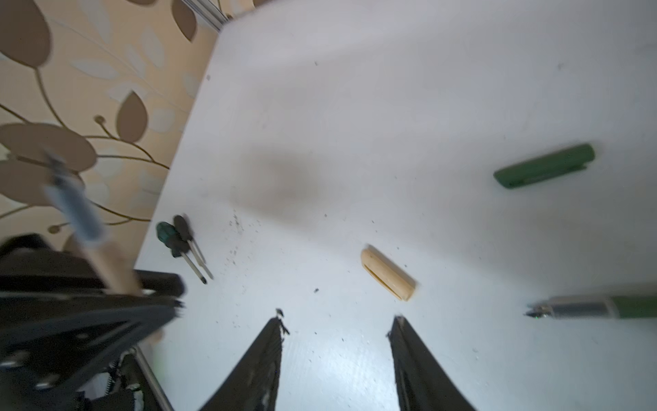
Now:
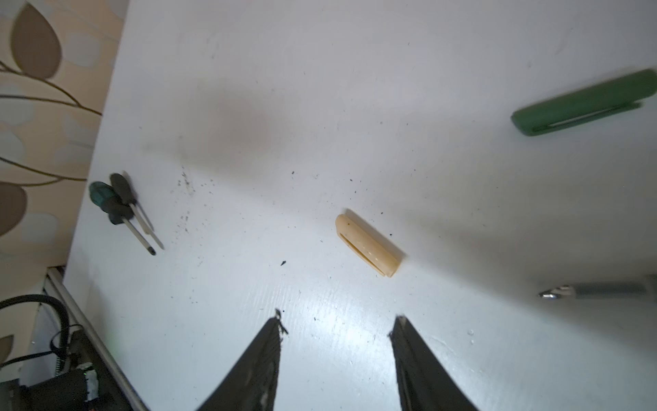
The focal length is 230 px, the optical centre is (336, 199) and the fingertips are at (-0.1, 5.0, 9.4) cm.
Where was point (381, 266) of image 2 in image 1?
[398, 291]
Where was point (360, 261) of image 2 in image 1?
[381, 288]
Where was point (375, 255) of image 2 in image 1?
[393, 282]
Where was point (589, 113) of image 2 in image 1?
[550, 172]
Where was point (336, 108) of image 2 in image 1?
[360, 166]
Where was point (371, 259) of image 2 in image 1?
[390, 286]
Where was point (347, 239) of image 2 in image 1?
[370, 270]
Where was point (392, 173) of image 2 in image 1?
[405, 216]
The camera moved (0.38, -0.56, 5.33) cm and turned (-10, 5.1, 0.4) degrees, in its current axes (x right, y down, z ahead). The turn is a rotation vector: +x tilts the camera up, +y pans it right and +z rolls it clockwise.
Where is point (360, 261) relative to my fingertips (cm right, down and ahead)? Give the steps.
Same point in image 1: (381, 288)
Lens distortion: small, but non-square pixels can throw off triangulation
Depth ≈ 18.3 cm
Right of the camera ≈ 1.9 cm
Down from the camera ≈ 4.6 cm
From the fingertips = (right, down, depth) − fingertips = (1.9, 4.6, 18.3) − (-0.1, 5.0, 9.4) = (2.0, -0.4, 8.9) cm
Is that point where the fingertips would close? no
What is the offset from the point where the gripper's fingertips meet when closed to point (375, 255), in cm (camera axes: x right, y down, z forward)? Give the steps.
Same point in image 1: (393, 282)
Lens distortion: small, but non-square pixels can throw off triangulation
Depth ≈ 16.8 cm
Right of the camera ≈ 2.8 cm
Down from the camera ≈ 3.8 cm
From the fingertips = (right, down, depth) − fingertips = (2.8, 3.8, 16.8) − (-0.1, 5.0, 9.4) = (2.9, -1.2, 7.4) cm
Is that point where the fingertips would close? no
